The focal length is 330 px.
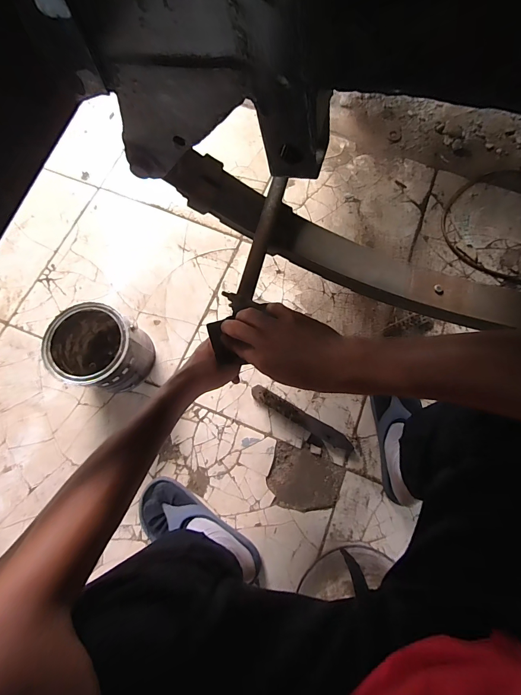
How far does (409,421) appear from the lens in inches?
22.92

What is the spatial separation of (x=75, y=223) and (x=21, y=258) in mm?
149

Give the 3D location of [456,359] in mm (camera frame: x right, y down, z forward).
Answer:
(164, 10, 275)

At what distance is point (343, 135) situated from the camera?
0.884 meters

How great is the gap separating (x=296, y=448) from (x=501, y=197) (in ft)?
2.692

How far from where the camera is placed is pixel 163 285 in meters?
0.791

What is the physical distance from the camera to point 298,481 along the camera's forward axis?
2.231ft

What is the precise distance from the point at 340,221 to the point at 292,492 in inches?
25.07

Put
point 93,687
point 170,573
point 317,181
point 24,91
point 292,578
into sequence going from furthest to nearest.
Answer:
point 317,181
point 292,578
point 170,573
point 24,91
point 93,687

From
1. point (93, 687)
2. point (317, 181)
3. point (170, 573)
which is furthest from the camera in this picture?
point (317, 181)

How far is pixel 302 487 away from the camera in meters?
0.675

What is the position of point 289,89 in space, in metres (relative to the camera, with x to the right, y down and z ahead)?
(0.023, -0.203, 0.249)

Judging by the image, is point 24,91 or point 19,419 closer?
point 24,91

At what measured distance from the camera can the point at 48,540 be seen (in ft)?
0.814

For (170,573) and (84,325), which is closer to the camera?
(170,573)

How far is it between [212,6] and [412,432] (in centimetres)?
56.2

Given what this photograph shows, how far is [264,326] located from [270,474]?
42.7cm

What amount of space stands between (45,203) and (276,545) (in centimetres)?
94.0

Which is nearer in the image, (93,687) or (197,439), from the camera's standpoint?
(93,687)

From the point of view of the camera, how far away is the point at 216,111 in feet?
0.926

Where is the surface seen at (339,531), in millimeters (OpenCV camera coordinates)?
(148, 340, 637)

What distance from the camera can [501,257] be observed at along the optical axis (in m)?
0.784

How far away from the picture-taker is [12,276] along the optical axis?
2.583ft
